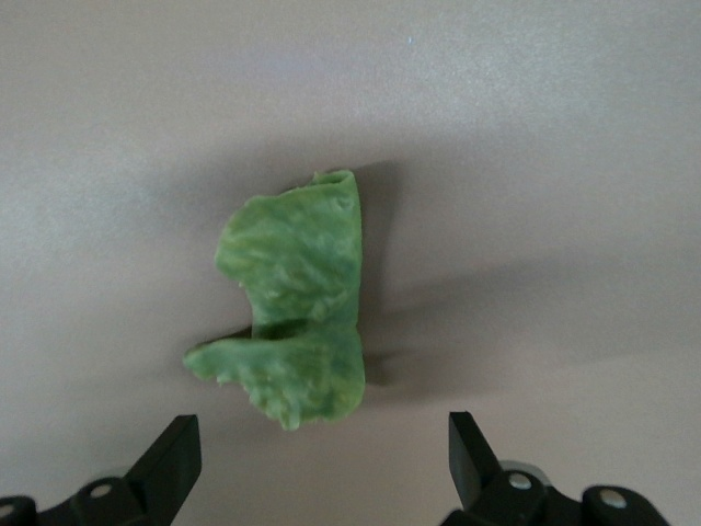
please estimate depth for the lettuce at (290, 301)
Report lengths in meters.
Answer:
The lettuce at (290, 301) sits about 0.194 m away.
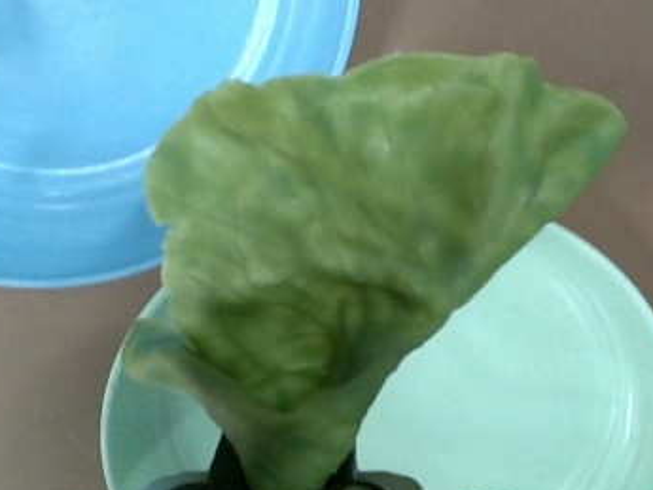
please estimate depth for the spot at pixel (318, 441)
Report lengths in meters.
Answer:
The spot at pixel (318, 441) sits about 0.125 m away.
